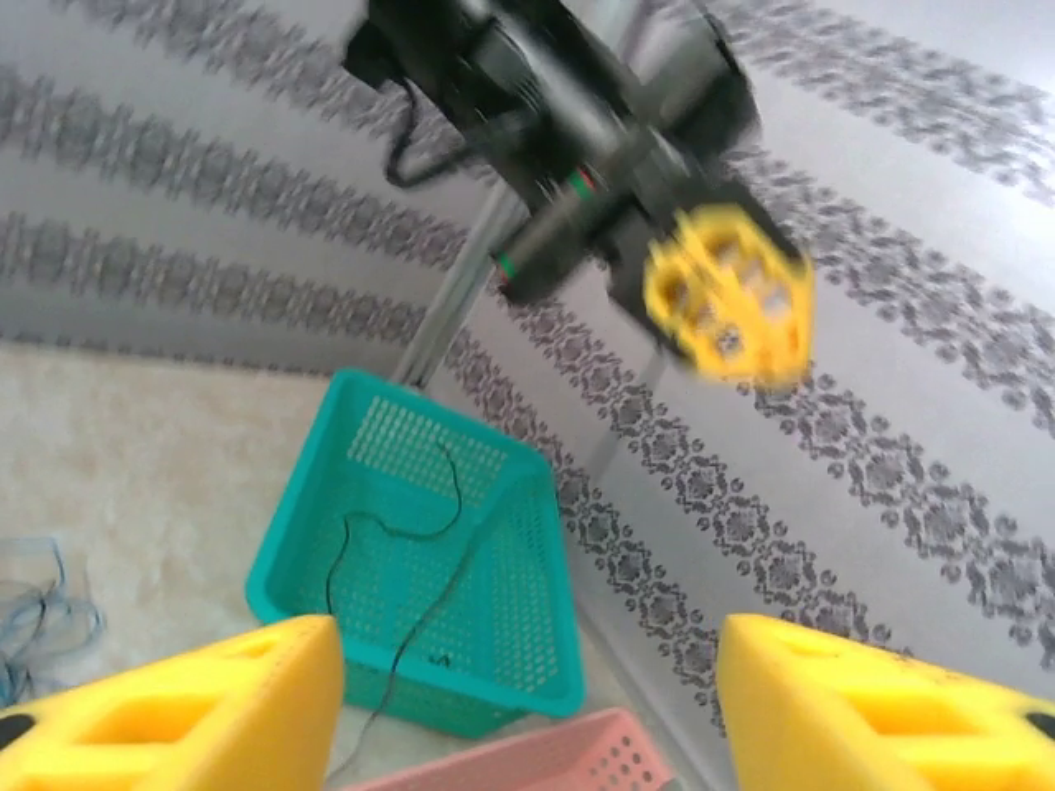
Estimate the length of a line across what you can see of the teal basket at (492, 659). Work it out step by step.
Actual size ≈ 26.2 cm
Opposite edges: (279, 504), (575, 629)
Apparent size = √((575 − 279)² + (629 − 504)²) = 321 px
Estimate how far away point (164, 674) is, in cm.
7.3
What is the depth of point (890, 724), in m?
0.07
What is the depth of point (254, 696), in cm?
6.9
